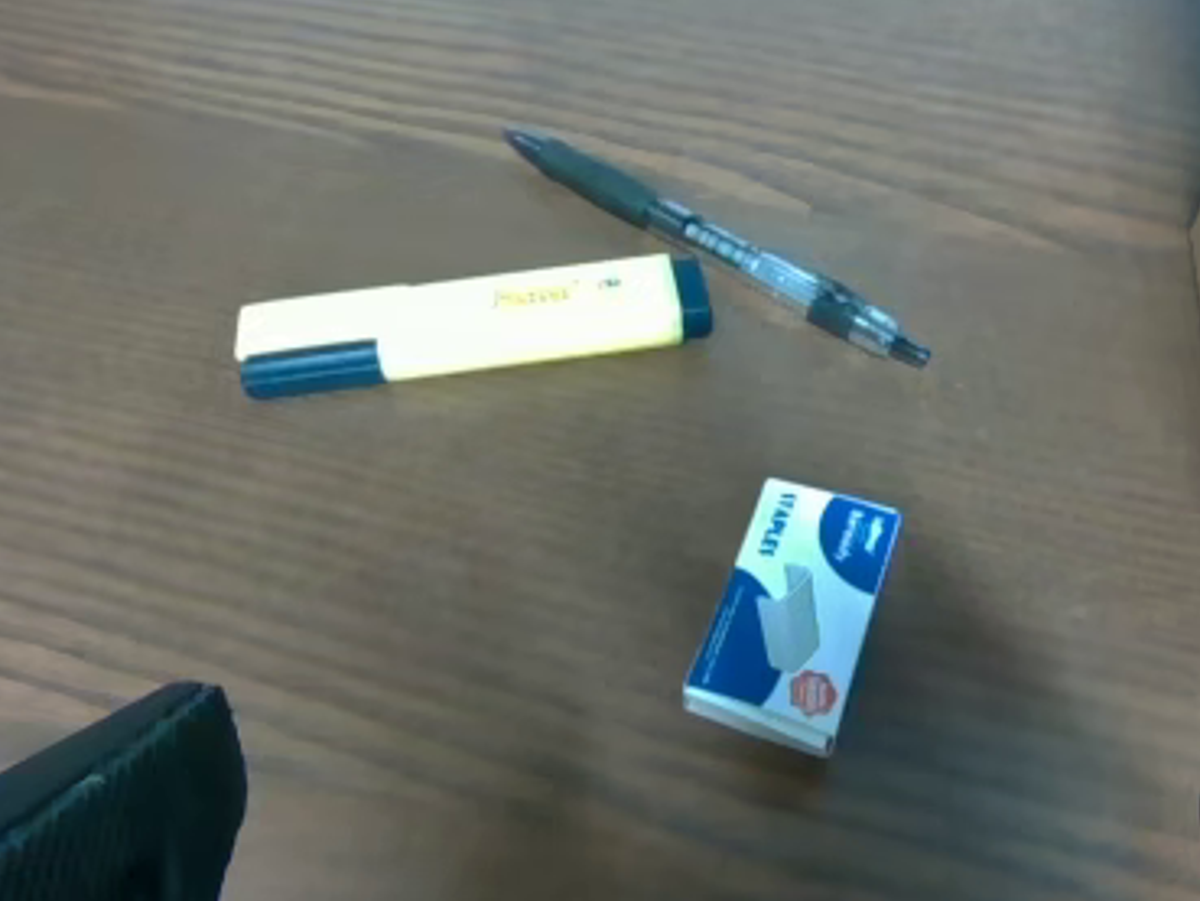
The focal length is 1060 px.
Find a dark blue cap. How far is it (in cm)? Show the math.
Location: (323, 369)
Edge pixels: (241, 379), (380, 361)
Apparent size = sqrt((380 - 241)^2 + (379 - 361)^2) = 140 px
True size: about 3.3 cm
Distance = focal length * true size / apparent size = 1060 * 3.3 / 140 = 25.0 cm
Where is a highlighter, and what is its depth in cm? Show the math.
Location: (573, 310)
Edge pixels: (235, 354), (707, 295)
Apparent size = sqrt((707 - 235)^2 + (354 - 295)^2) = 476 px
True size: about 11.6 cm
Distance = focal length * true size / apparent size = 1060 * 11.6 / 476 = 25.8 cm
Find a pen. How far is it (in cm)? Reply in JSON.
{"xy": [827, 304], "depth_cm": 27.9}
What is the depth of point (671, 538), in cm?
24.2
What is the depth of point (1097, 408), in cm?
26.8
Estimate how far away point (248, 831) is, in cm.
20.0
